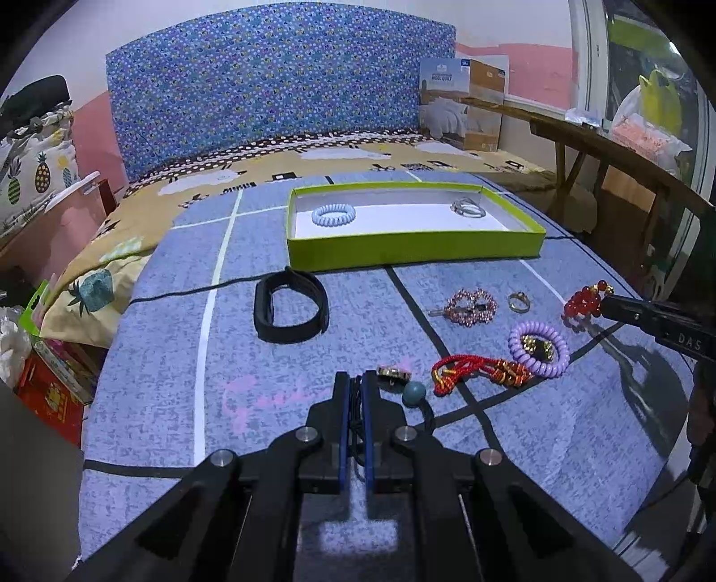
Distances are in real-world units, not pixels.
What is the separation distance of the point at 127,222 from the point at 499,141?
1761 millimetres

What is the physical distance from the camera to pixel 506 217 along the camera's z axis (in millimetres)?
318

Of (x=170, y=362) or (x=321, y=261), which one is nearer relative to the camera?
(x=170, y=362)

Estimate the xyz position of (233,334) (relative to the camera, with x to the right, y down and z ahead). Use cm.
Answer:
(-8.6, 1.9, 18.4)

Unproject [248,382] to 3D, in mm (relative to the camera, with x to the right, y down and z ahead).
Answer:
(-64, 45, 155)

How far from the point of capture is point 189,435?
4.88 inches

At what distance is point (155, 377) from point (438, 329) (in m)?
0.202

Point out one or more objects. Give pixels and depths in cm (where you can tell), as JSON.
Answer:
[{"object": "green-walled tray", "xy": [416, 255], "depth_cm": 24.2}, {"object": "cardboard box", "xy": [462, 107], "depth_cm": 100.8}, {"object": "grey band", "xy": [468, 208]}, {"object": "blue coil tie", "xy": [334, 214]}, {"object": "wooden rail", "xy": [618, 148]}, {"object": "black cord necklace", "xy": [414, 393]}]

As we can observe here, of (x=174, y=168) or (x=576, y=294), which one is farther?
(x=174, y=168)

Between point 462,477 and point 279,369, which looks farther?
point 279,369

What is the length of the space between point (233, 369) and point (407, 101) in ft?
5.558

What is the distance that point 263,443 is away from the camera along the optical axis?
4.96 inches

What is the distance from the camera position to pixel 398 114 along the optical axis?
1298mm

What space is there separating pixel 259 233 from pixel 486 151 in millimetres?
1395

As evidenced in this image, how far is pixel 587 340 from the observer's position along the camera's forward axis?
6.81 inches

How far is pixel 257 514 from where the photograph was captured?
0.043 metres

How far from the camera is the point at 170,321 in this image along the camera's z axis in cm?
19.0

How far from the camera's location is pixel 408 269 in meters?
0.242
